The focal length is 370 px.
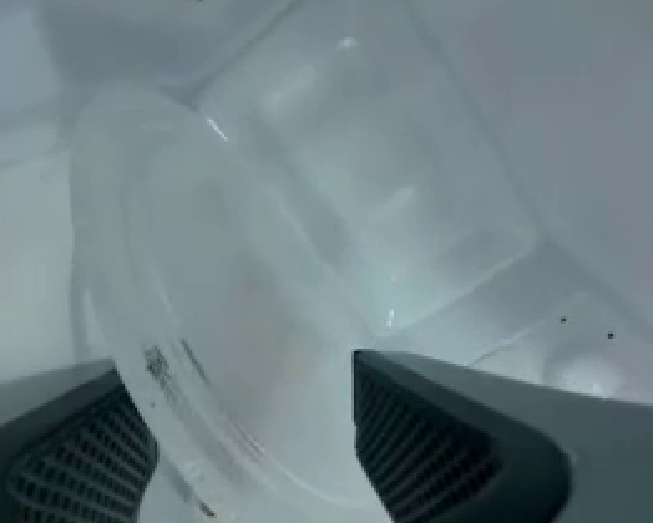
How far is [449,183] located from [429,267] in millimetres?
74

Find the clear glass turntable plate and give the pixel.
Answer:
(275,272)

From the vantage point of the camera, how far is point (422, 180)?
0.981ft

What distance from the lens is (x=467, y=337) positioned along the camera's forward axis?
288 millimetres

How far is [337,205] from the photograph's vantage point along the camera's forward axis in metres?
0.31

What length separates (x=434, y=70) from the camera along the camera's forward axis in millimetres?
254

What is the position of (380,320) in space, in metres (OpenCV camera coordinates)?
(0.047, 0.052, 0.337)

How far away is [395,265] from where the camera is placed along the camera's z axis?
1.078ft

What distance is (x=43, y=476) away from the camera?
0.05 m

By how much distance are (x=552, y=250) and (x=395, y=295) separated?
0.13 metres

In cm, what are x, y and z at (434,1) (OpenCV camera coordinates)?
(7.5, -16.0, 20.1)

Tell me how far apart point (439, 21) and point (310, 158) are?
5.59 inches

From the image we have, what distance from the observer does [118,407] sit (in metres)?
0.07

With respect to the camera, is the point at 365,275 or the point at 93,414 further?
the point at 365,275

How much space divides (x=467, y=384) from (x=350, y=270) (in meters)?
0.25

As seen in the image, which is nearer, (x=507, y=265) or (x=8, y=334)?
(x=8, y=334)

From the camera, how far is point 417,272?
1.074 feet

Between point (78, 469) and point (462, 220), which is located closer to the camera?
point (78, 469)
